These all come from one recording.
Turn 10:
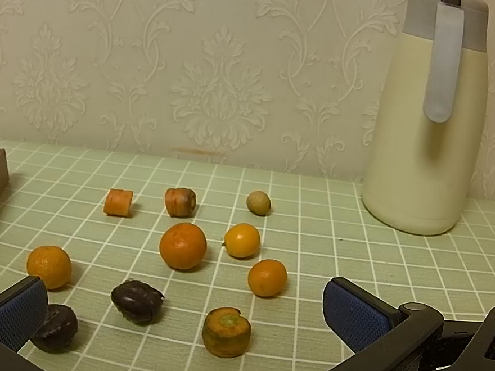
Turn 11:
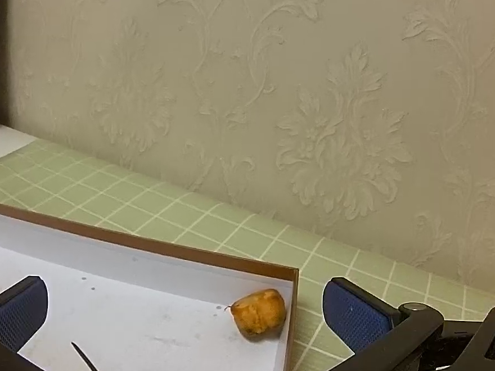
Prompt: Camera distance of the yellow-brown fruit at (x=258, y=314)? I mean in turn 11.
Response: approximately 0.267 m

